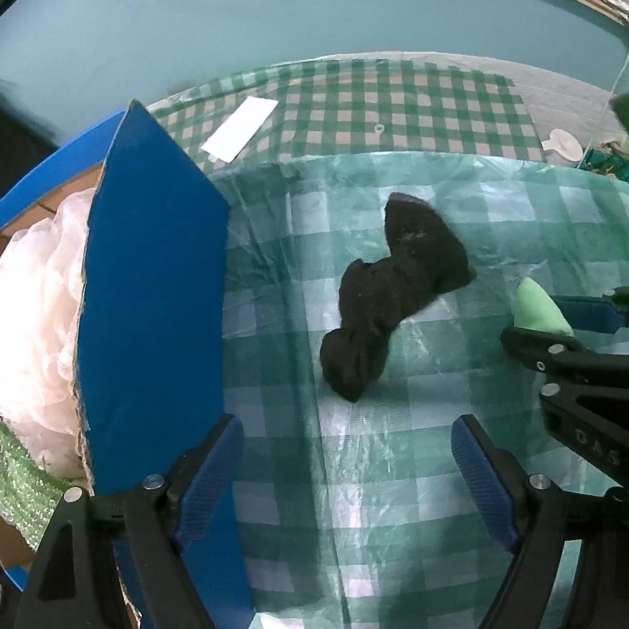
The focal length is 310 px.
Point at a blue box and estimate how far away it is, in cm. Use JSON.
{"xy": [153, 305], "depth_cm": 11.3}
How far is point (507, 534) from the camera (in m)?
0.06
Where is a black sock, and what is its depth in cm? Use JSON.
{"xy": [388, 294], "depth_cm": 13.9}
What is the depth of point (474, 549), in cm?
15.3
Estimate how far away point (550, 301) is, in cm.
13.3
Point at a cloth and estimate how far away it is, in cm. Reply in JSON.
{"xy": [536, 307], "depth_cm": 13.4}
